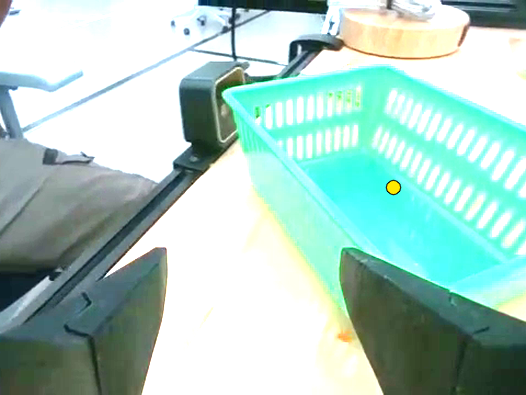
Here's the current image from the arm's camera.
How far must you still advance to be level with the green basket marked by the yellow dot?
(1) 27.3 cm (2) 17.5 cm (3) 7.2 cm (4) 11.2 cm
4
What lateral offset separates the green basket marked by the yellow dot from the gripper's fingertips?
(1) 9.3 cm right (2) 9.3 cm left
1
